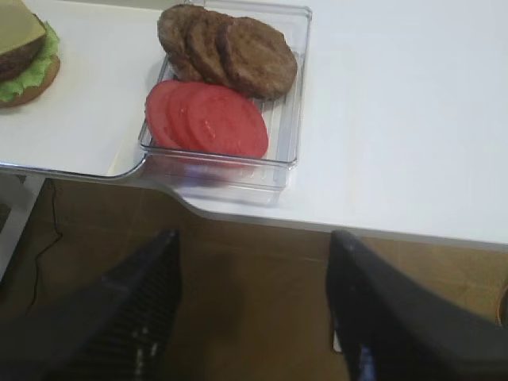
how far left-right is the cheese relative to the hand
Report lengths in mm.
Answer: Measured left/right from the fingertips, the cheese sits 231 millimetres left.
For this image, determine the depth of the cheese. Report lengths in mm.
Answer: Seen from the camera, the cheese lies at a depth of 385 millimetres.
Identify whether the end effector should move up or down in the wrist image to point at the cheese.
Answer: Going by the hand-eye camera, the hand must shift toward the cheese up.
